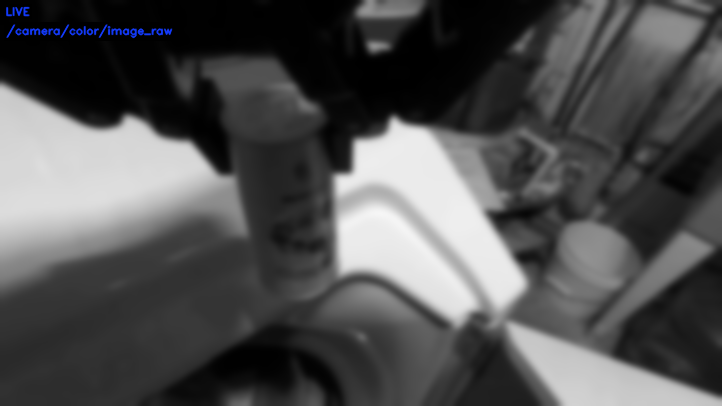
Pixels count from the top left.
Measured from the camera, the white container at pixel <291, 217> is 154 mm away.
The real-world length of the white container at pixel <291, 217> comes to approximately 91 mm.
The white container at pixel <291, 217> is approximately 36 mm in width.
